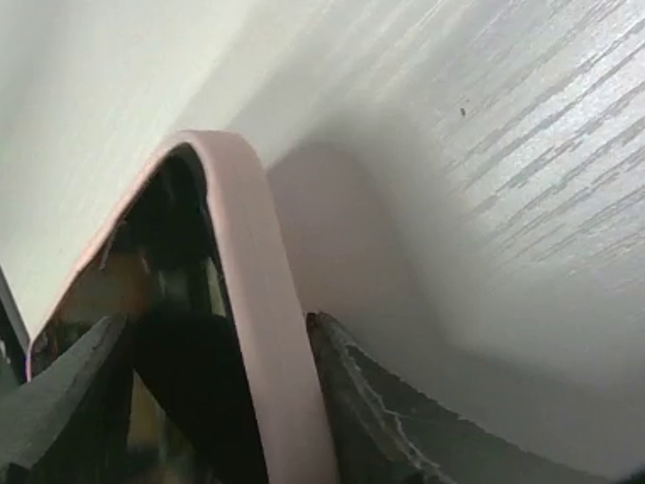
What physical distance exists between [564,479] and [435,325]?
0.061 meters

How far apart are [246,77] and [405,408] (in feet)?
0.287

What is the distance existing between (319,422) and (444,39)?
6.5cm

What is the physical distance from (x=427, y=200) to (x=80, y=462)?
0.073m

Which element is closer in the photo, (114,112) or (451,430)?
(451,430)

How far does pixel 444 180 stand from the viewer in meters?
0.128

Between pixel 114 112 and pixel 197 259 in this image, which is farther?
pixel 114 112

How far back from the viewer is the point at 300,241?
0.503 ft

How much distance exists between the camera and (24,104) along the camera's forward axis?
227 mm

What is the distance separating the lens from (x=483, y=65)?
0.120 metres

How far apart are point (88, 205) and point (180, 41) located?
0.212 feet

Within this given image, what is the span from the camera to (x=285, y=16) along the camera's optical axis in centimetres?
14.7

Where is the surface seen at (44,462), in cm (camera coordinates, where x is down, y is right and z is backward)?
(2.3, -2.9, -7.4)

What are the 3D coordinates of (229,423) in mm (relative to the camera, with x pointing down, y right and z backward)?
(30, -15, -117)

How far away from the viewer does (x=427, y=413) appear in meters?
0.095

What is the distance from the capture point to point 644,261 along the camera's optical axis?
10.9cm

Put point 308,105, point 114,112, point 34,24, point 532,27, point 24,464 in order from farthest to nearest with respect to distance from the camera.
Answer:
1. point 34,24
2. point 114,112
3. point 308,105
4. point 532,27
5. point 24,464

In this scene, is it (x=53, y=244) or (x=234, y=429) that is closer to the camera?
(x=234, y=429)

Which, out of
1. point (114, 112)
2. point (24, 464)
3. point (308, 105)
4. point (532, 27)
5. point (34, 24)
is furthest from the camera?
point (34, 24)

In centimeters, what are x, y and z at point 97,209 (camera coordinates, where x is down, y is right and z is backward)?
(-1.0, -6.6, -20.6)

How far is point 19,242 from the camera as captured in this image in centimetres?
24.5

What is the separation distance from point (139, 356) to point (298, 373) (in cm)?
4.8

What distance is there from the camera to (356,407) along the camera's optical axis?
0.098 meters
